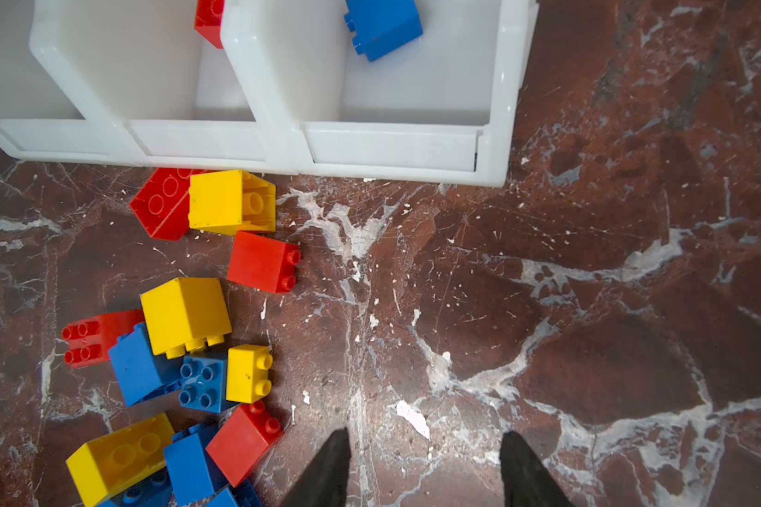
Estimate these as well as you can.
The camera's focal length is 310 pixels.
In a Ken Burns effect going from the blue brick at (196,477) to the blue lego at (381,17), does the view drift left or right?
right

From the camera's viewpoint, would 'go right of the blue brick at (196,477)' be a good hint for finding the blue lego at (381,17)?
yes

